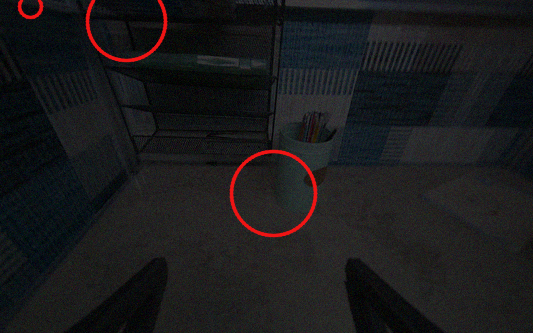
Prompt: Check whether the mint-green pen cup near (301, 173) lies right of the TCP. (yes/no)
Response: Yes.

